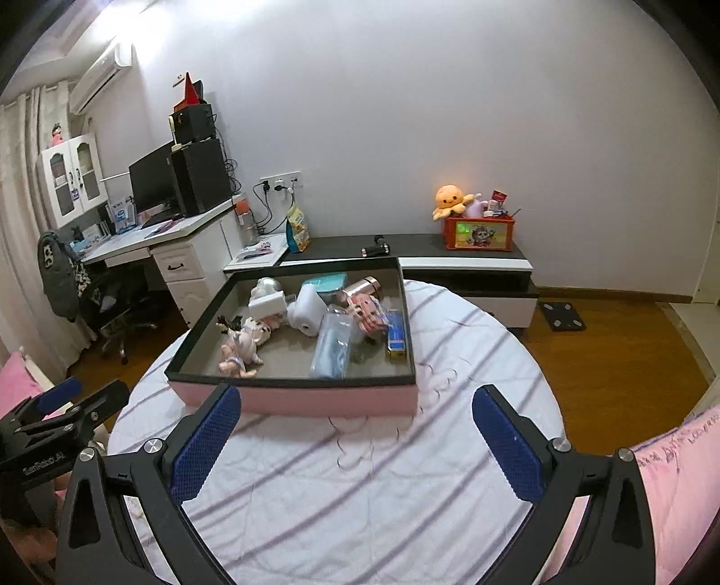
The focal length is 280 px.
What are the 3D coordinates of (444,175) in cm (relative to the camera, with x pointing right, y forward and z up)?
(44.7, 121.0, 66.0)

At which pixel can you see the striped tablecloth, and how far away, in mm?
(360, 495), 197 mm

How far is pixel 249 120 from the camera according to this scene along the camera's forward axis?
1.160 metres

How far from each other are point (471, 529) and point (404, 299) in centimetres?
25.5

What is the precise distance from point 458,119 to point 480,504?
142.0 cm

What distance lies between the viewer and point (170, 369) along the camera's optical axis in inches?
10.72

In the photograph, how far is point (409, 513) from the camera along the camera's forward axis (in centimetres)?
17.6

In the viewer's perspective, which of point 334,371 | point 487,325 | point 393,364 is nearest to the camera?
point 334,371

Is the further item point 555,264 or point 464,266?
point 555,264

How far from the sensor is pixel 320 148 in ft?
4.036

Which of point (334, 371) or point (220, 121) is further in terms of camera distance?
point (220, 121)

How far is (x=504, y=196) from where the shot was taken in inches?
45.91

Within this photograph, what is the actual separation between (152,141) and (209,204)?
870mm

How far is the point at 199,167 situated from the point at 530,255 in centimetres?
184.4

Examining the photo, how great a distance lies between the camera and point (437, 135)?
1.098m

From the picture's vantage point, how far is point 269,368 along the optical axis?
0.329 m

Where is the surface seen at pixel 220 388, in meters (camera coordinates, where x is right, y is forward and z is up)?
(-0.054, 0.099, -0.032)

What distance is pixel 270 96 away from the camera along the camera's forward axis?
42.14 inches
